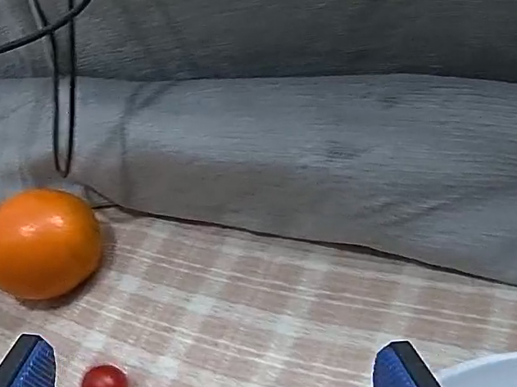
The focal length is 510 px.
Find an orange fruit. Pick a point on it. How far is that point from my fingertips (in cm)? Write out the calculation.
Where the fingertips would meet: at (214, 351), depth ~ 12.9 cm
Orange fruit: at (40, 245), depth ~ 26.6 cm
Ahead = object depth - fingertip depth = 26.6 - 12.9 = 13.7 cm
Right of the fingertips ~ -9.5 cm
Down from the fingertips ~ -1.9 cm
Total distance = sqrt(ahead**2 + right**2 + down**2) = sqrt(13.7**2 + (-9.5)**2 + (-1.9)**2) = 16.8 cm
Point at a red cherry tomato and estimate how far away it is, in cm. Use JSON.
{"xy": [104, 381], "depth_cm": 23.3}
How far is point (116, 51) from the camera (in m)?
0.296
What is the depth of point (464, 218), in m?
0.212
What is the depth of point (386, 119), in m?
0.215
